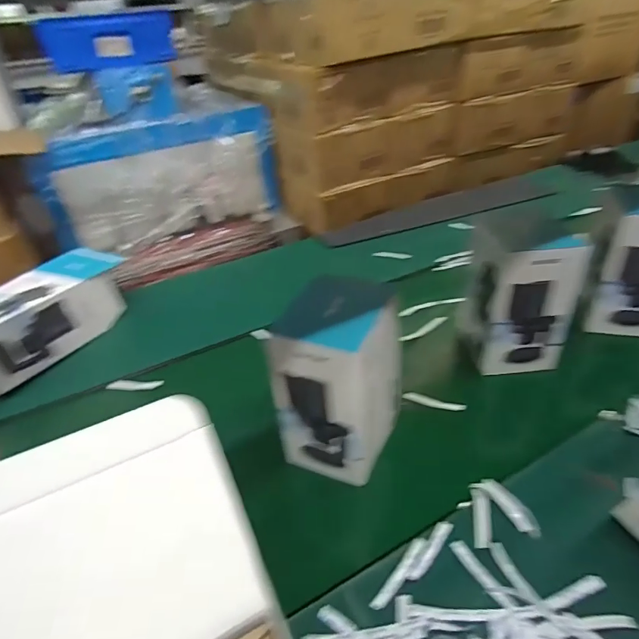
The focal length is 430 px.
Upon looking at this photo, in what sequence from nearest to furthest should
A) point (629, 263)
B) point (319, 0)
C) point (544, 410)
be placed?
point (629, 263) → point (544, 410) → point (319, 0)

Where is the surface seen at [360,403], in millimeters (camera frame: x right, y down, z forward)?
(48, 100, 508)

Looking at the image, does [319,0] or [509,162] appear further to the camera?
[509,162]

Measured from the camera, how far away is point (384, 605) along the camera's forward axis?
450 mm

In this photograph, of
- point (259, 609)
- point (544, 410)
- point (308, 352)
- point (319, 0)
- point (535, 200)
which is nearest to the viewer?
point (259, 609)

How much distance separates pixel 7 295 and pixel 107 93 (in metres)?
0.870

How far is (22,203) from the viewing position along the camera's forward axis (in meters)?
1.298

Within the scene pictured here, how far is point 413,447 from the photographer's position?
0.796 metres

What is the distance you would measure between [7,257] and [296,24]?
3.552 ft

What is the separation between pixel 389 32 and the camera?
1193mm

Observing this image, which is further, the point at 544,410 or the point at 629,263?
the point at 544,410

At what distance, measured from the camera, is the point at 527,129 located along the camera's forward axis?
1517mm

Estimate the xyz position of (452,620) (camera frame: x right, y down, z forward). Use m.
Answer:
(0.133, 0.302, 0.432)

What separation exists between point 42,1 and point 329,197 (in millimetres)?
1278

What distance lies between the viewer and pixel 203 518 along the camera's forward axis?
25.1 cm

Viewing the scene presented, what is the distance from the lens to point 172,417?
256 millimetres

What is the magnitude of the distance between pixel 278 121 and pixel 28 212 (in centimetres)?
88.7

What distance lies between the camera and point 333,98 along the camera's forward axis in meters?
1.236

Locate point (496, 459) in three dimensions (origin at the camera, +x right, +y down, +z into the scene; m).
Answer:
(0.339, 0.269, 0.825)

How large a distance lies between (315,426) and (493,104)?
4.347 feet

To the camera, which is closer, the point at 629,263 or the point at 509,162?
the point at 629,263

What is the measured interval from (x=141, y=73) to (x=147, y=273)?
0.653 metres

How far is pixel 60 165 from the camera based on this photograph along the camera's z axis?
1.333 m
